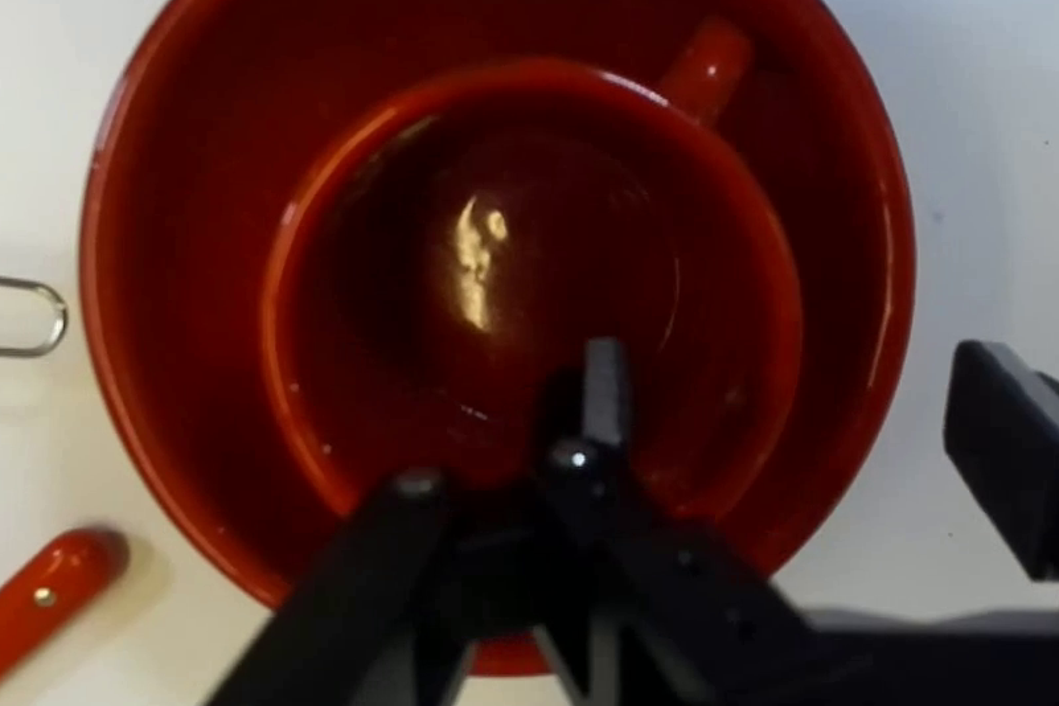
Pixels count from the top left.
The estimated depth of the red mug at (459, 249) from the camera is 22.8 cm.
